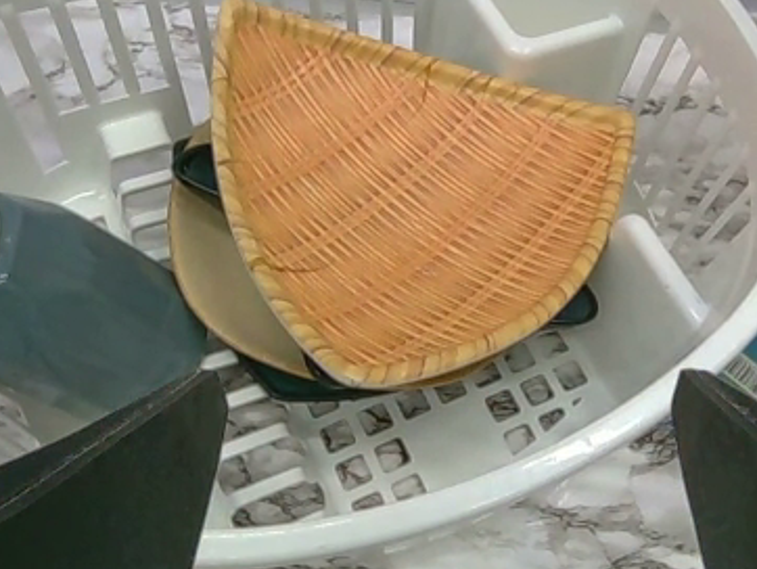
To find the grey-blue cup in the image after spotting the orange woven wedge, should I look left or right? left
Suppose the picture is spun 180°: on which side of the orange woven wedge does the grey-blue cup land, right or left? right
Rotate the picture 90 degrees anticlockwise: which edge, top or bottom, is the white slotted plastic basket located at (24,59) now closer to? bottom
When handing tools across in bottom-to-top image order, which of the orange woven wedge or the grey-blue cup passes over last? the orange woven wedge
